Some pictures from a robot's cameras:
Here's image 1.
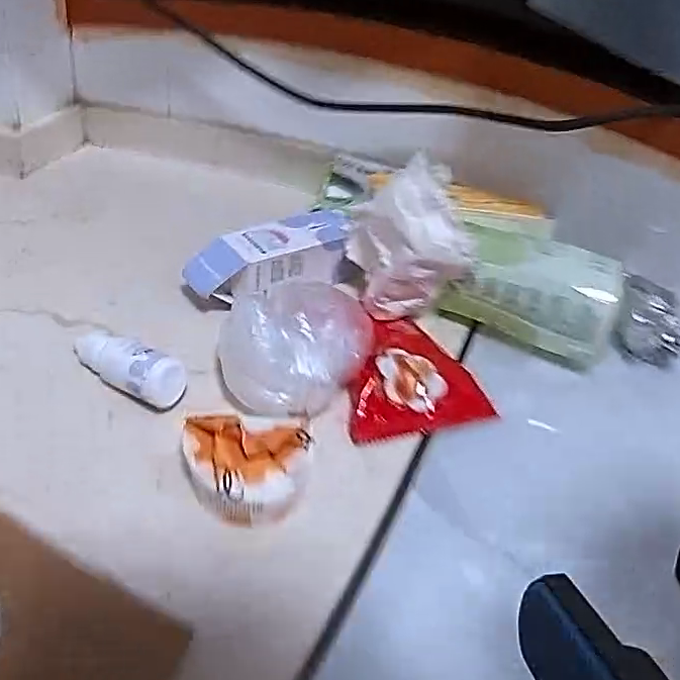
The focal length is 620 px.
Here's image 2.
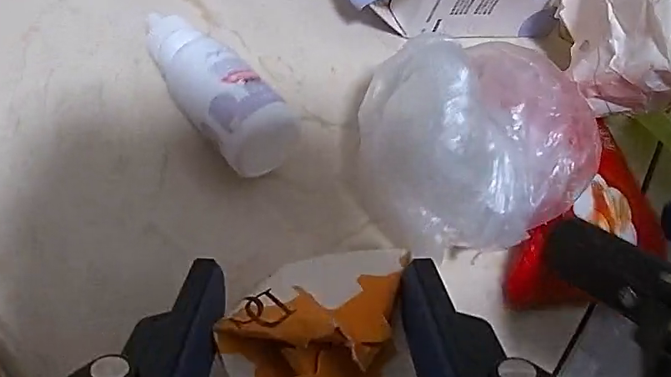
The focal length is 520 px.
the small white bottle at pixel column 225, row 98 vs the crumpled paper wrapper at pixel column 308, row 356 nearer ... crumpled paper wrapper
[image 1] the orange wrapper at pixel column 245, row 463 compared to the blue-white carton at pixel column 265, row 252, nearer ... orange wrapper
